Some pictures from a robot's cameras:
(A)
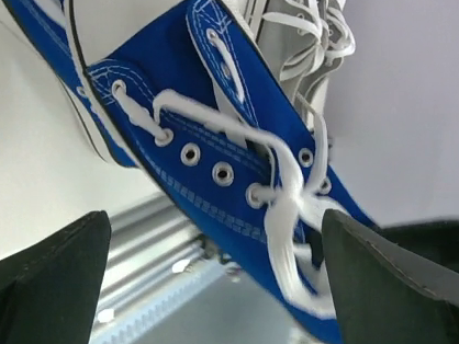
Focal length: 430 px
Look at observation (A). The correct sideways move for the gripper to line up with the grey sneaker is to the right.
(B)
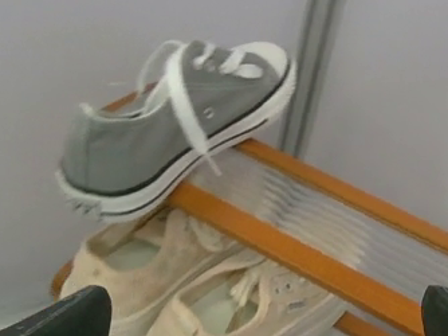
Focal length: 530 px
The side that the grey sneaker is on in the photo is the left.
